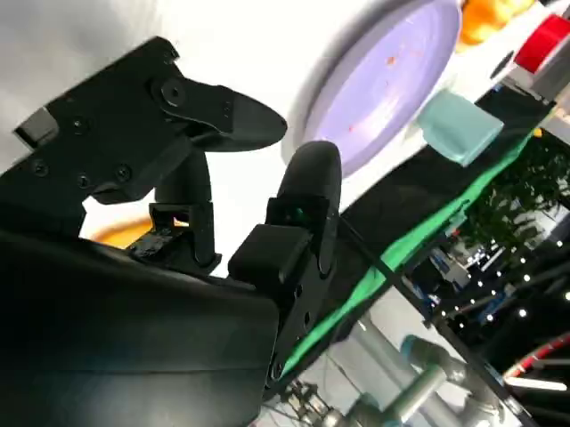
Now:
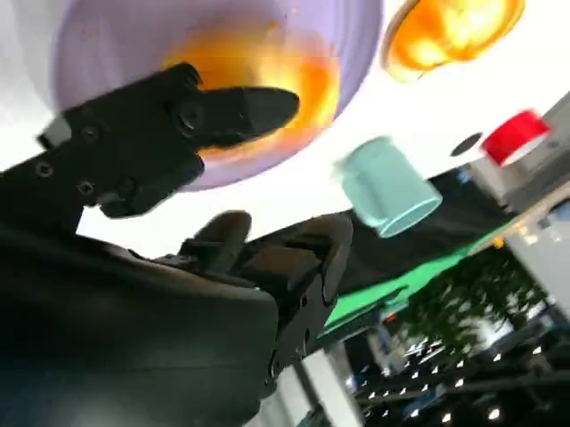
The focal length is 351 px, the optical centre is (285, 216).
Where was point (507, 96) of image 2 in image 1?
[533, 14]
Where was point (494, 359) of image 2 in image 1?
[557, 246]
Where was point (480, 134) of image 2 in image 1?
[512, 52]
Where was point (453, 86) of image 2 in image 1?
hidden
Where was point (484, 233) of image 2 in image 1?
[527, 132]
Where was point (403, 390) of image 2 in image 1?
[472, 301]
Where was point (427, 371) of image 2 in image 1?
[491, 276]
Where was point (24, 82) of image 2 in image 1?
[275, 145]
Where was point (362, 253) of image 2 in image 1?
[425, 183]
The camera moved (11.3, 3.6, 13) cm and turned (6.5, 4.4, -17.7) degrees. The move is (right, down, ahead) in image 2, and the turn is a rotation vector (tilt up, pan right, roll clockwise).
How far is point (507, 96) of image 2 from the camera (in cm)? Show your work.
Match in image 1: (533, 14)
Lens distortion: small
With the camera's turn undone = (533, 14) rotated by (-6.5, -4.4, 17.7) degrees = (524, 143)
Parallax in y = 143 - 96 = 47 px
Pixels from centre = 143 - 216 = -73 px
Depth = (focal length × move down - pixels from centre × move ahead) / parallax = (351 × 3.6 - (-73) × 13) / 47 = (1263.6 - (-949)) / 47 = 2212.6 / 47 = 47.1 cm
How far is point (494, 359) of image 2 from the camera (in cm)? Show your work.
Match in image 1: (557, 246)
Lens distortion: small
With the camera's turn undone = (557, 246) rotated by (-6.5, -4.4, 17.7) degrees = (497, 359)
Parallax in x = 497 - 494 = 3 px, too small to triangulate
Depth ≈ 396.5 cm
